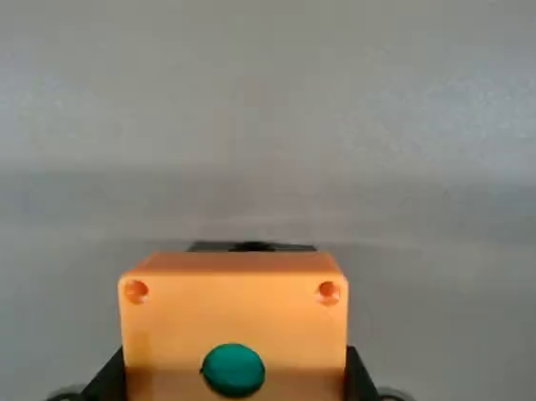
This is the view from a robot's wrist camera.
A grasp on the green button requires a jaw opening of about 21 mm.
